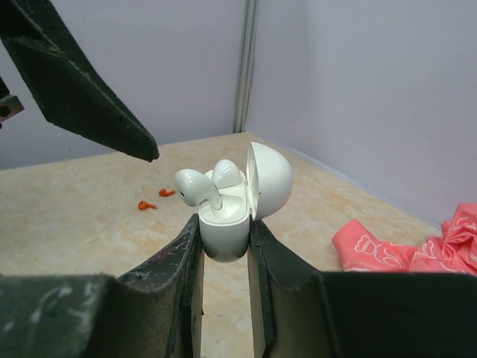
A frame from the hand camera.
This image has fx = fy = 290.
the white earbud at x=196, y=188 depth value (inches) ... 4.5
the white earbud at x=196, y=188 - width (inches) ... 0.7
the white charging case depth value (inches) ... 4.2
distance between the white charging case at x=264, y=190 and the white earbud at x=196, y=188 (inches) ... 1.0
